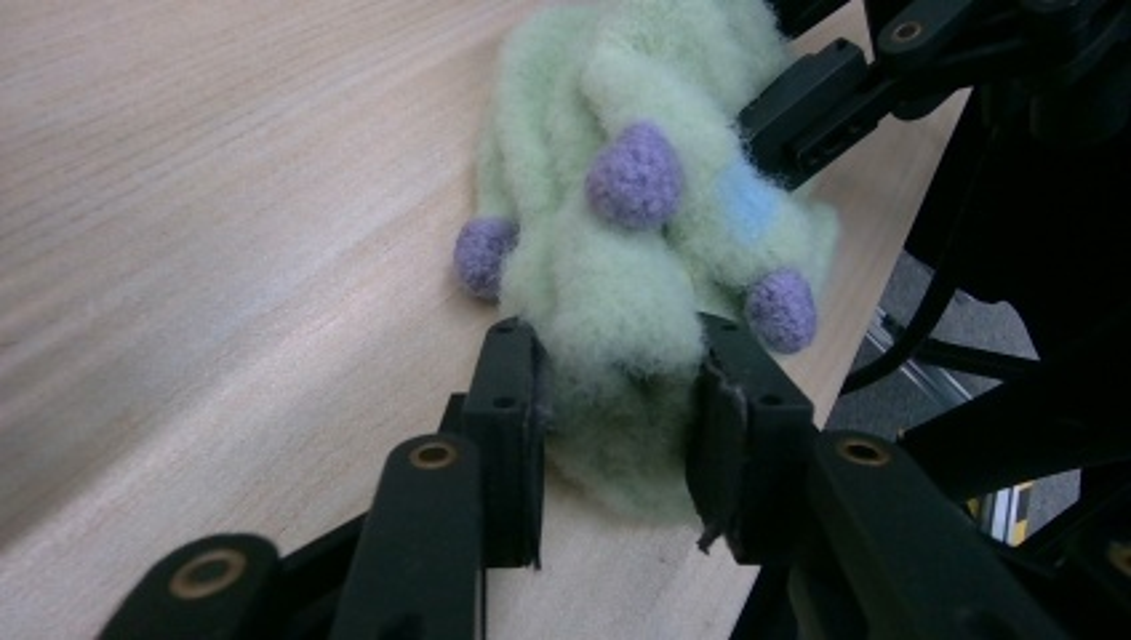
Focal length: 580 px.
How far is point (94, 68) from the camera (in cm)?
10.9
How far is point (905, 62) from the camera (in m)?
0.111
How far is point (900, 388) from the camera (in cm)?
124.5
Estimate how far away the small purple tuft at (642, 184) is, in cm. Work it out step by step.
Real size ≈ 1.6 cm
Edge pixels: (606, 148), (672, 214)
Size in the image = √((672 − 606)² + (214 − 148)²) = 93 px
Depth = focal length × real size ÷ size in the image = 580 × 1.6 ÷ 93 = 10.0 cm
